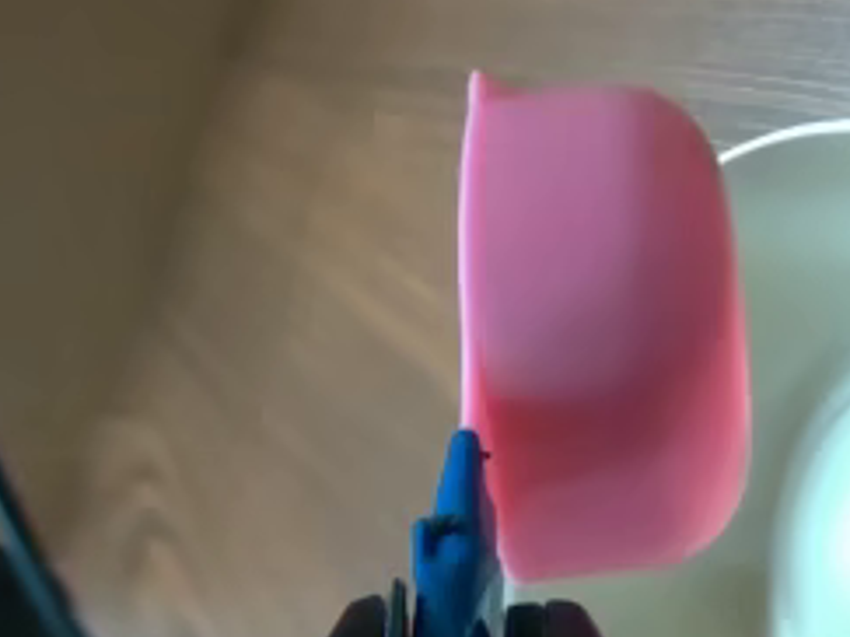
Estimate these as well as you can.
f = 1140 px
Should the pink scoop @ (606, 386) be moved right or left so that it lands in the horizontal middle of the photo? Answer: left
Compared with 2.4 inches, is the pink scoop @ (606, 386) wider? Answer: nope
